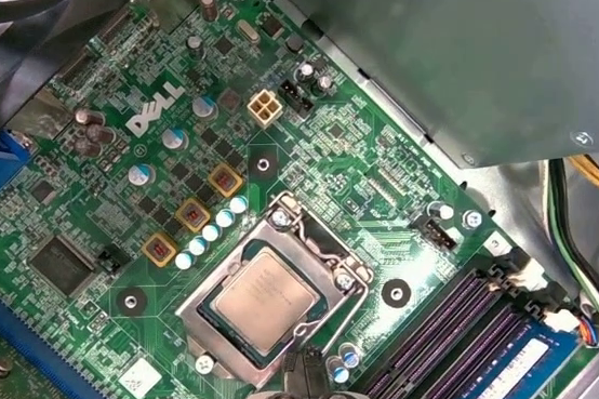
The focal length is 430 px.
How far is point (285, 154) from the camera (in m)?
0.173
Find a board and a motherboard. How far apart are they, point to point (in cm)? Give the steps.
Board: pixel (357, 171), depth ≈ 17.5 cm
Motherboard: pixel (227, 211), depth ≈ 16.8 cm
Offset in the image plane ≈ 5.4 cm
Depth offset = 17.5 - 16.8 = 0.7 cm
Total distance = √(offset in the image plane² + depth offset²) = √(5.4² + 0.7²) = 5.4 cm
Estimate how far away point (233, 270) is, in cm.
16.7
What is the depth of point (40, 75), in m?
0.116
